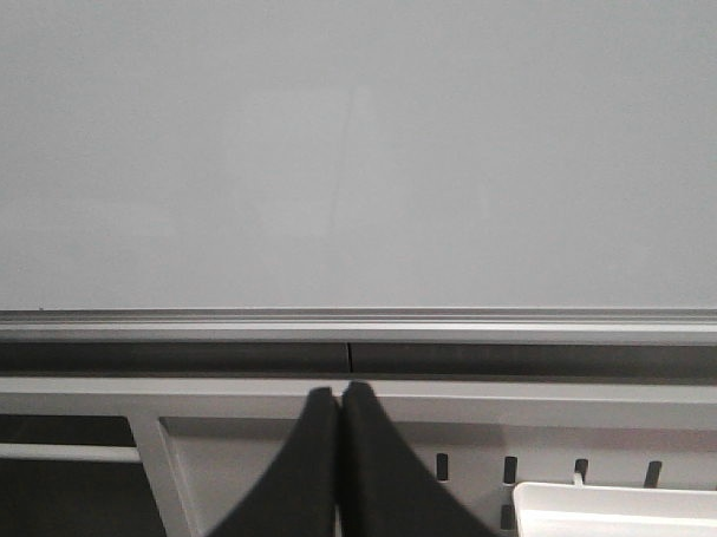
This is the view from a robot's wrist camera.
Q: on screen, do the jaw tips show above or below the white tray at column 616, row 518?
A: Above.
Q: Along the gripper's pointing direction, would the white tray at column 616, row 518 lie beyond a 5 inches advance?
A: Yep.
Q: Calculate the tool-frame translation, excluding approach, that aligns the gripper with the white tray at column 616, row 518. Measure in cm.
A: Right by 16.2 centimeters, then down by 18.6 centimeters.
